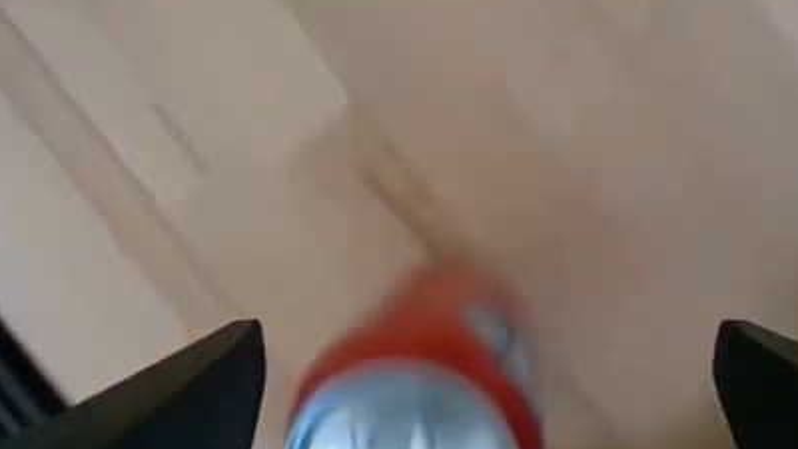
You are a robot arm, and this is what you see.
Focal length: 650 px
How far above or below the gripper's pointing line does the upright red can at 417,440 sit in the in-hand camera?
4.0 centimetres down relative to the gripper axis.

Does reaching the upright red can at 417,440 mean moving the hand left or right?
The answer is left.

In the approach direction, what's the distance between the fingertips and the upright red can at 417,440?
Approximately 2.7 centimetres.

